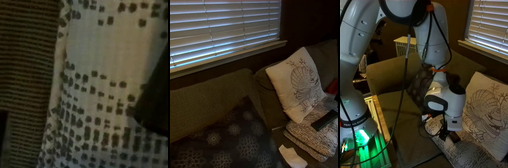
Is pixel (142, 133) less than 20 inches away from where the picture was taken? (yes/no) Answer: Yes
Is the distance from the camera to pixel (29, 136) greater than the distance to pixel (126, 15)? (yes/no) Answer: Yes
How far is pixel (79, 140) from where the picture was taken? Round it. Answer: 11 inches
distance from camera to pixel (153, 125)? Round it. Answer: 9 inches
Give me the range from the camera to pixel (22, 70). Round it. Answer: 17 inches
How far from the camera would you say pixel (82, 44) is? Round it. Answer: 11 inches
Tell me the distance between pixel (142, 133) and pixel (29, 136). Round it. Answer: 8 inches
